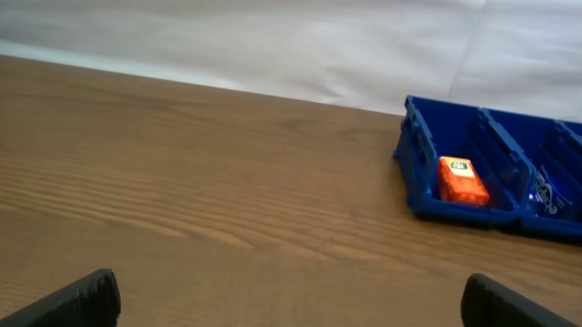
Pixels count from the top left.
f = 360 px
The orange candy at (462, 189) closer than 0.74 m to the fingertips? Reply YES or NO.
YES

